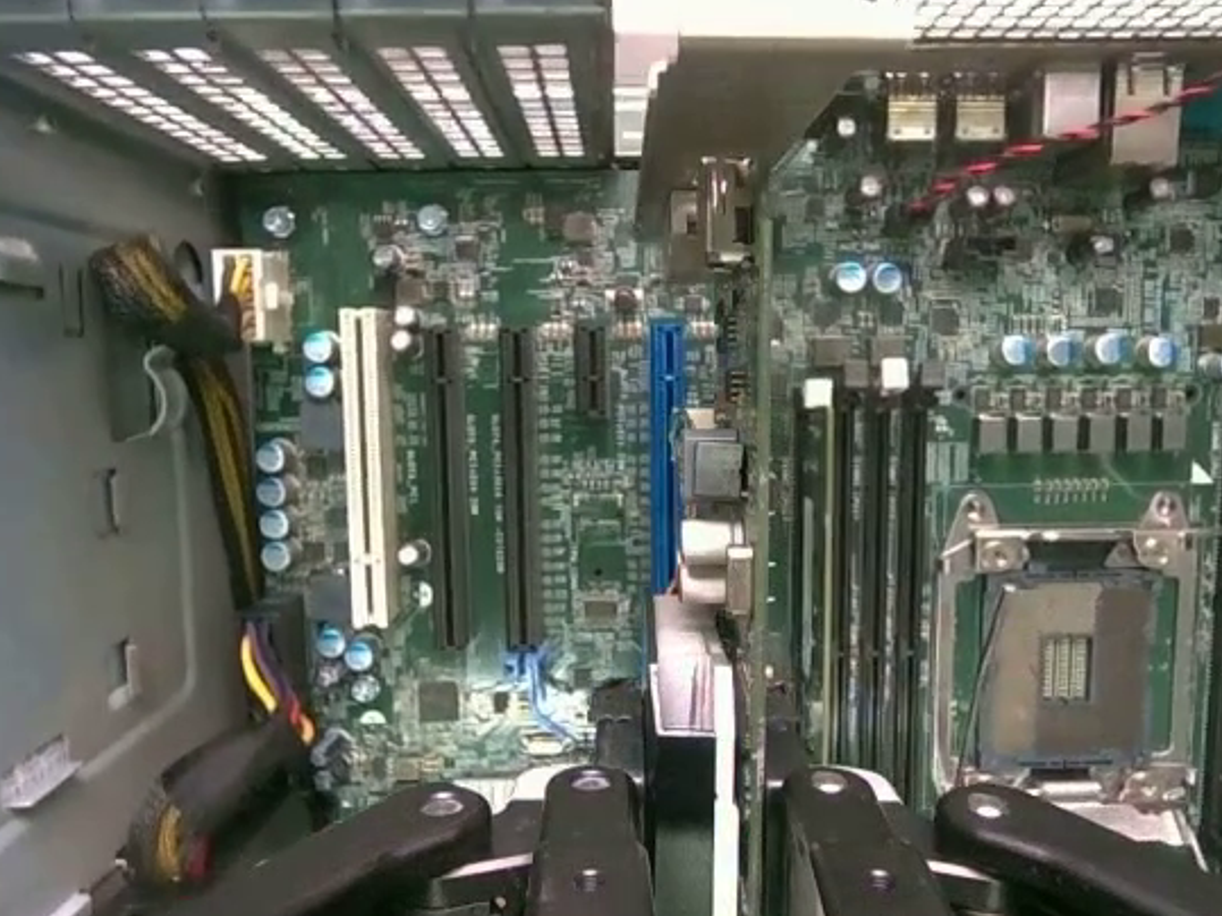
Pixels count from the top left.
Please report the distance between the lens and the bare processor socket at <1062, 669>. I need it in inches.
about 10.2in
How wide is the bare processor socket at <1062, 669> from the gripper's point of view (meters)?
about 0.078m
